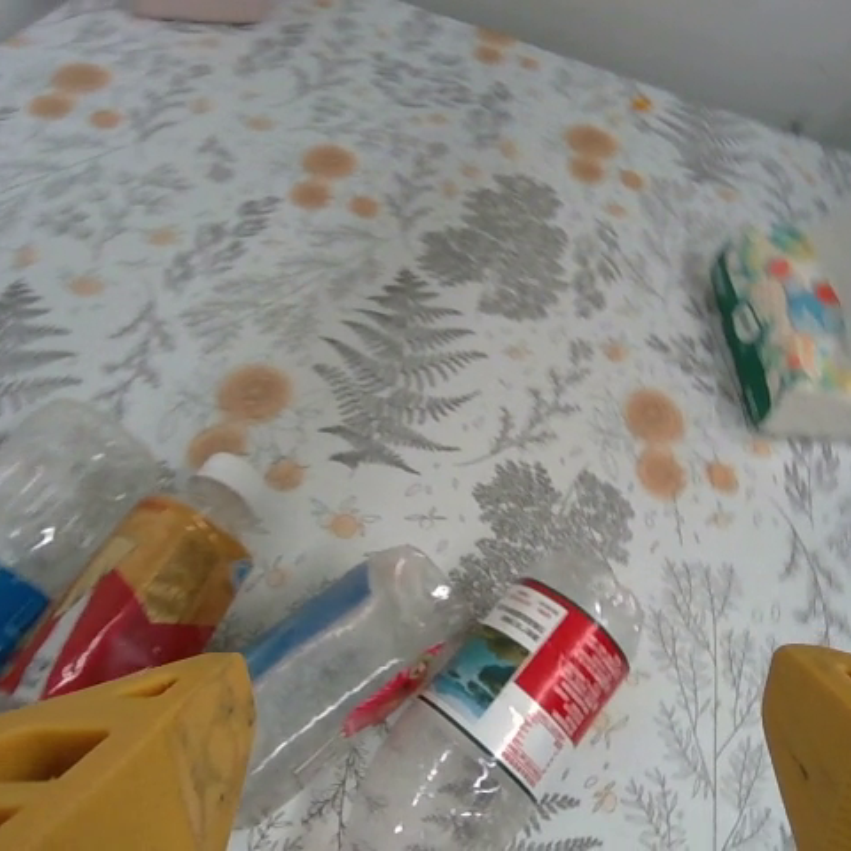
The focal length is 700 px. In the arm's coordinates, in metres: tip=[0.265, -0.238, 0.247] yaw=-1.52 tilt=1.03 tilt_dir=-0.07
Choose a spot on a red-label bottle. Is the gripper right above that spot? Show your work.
Red-label bottle: at (530, 685)
Going straight down, the gripper lands at: (405, 814)
Error right in the picture ≈ 0.042 m
Error up in the picture ≈ 0.041 m
Picture right, in the arm's axes = (cos(yaw), sin(yaw)) = (cos(-1.52), sin(-1.52)) = (0.051, -0.999)
Picture up, in the arm's axes = (-sin(yaw), cos(yaw)) = (0.999, 0.051)
Move = error right * picture right + error up * picture up = 0.042 * (0.051, -0.999) + 0.041 * (0.999, 0.051) = (0.043, -0.040) m
Target = tip + move = (0.265, -0.238) + (0.043, -0.040) = (0.308, -0.278) m
Distance to move = sqrt(0.043^2 + (-0.040)^2) = 0.059 m
Lined up (within 0.02 m)? 0.059 >= 0.02, so no
